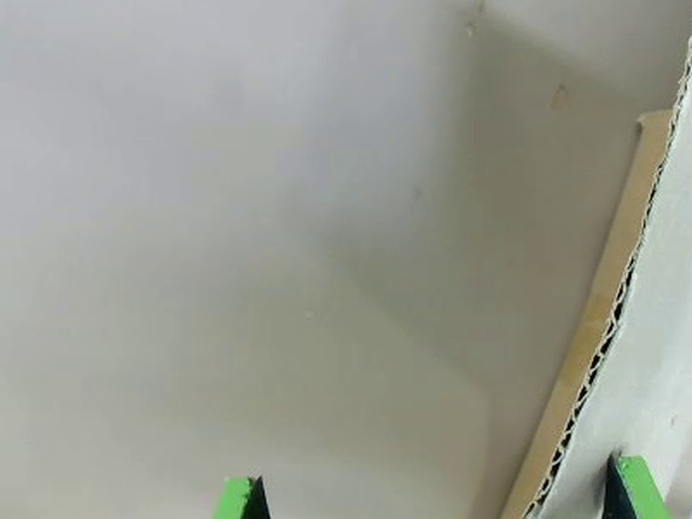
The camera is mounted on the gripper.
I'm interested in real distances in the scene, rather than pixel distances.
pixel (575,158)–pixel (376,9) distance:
0.12 metres.
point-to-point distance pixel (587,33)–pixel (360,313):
0.18 metres.
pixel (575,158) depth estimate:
0.29 metres.
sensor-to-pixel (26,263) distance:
0.26 metres.
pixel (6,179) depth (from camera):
0.25 metres.
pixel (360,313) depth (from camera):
0.28 metres.
